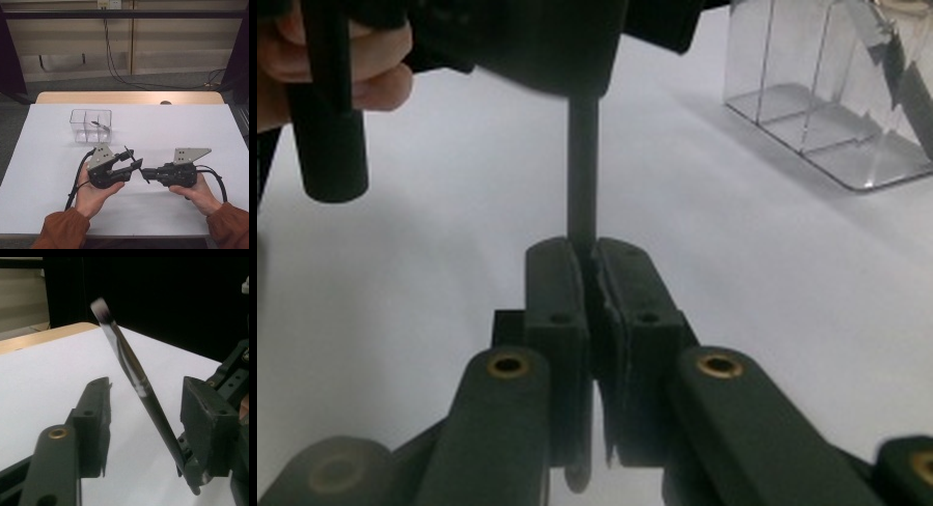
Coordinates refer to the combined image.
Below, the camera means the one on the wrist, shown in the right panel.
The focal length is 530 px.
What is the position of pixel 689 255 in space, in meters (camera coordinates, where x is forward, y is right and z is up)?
(0.245, 0.042, -0.001)

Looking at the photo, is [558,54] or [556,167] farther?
[556,167]

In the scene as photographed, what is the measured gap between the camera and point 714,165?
303mm

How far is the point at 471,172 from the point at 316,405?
16.9 cm

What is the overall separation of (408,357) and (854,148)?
0.225 meters

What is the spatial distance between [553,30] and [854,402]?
158 millimetres

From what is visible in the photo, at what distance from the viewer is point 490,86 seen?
424mm

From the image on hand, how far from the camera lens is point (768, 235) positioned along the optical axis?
25.2 cm

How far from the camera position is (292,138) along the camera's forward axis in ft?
1.251

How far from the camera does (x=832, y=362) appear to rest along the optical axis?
0.196m

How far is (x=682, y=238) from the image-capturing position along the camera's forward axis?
255 mm

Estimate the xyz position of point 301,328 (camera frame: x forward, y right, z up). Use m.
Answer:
(0.224, -0.132, -0.034)

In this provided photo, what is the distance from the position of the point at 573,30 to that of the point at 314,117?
5.61 inches

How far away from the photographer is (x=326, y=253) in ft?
0.869

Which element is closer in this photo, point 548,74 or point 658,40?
point 548,74

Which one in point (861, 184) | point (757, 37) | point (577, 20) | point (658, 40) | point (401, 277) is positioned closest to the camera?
point (577, 20)

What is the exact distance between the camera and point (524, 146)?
33.8 centimetres

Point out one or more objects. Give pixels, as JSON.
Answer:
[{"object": "dark handle", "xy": [580, 167]}]
